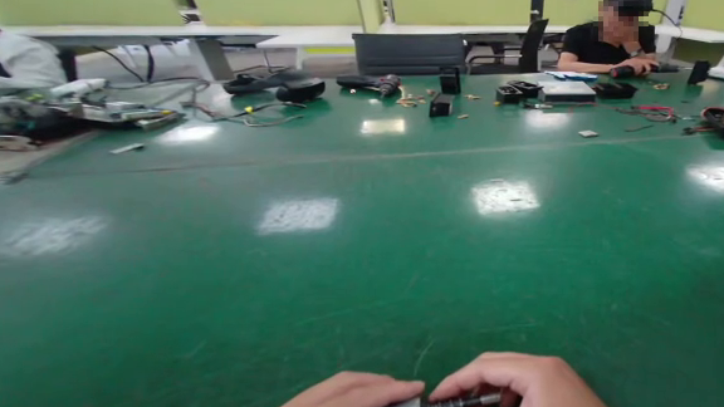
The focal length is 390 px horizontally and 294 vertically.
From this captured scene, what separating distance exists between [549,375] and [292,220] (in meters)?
0.433

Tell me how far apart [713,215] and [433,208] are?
40.9 centimetres

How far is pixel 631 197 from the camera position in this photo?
1.671 ft

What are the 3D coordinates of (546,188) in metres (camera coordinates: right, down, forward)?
(0.284, -0.027, 0.573)

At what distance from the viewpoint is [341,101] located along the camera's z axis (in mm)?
1195

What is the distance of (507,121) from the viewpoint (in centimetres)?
89.0

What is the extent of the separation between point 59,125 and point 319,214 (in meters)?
0.801

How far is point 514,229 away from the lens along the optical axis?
1.629ft

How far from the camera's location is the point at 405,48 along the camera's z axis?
5.228 ft

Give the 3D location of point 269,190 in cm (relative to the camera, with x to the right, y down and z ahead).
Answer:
(-13.3, -3.0, 70.2)

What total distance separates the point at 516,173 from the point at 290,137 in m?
0.528

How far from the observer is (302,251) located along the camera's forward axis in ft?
1.783

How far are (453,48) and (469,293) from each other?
161.3cm

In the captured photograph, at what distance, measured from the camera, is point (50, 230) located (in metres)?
0.706

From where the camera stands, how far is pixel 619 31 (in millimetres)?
1293

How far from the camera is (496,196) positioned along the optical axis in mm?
574

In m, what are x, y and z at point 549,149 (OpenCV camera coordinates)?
(0.361, -0.138, 0.708)
